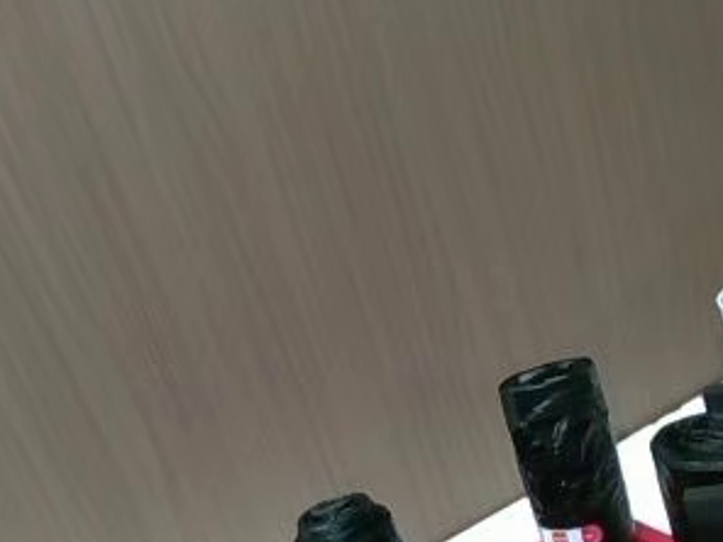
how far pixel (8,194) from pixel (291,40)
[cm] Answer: It's about 17.6 centimetres.
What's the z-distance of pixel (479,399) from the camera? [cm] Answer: It's about 63.7 centimetres away.
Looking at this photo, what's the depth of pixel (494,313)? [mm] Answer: I'd say 632 millimetres.
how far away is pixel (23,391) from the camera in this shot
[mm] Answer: Its depth is about 522 millimetres.
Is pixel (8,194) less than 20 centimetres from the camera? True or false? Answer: False
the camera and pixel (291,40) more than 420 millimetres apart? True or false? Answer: True
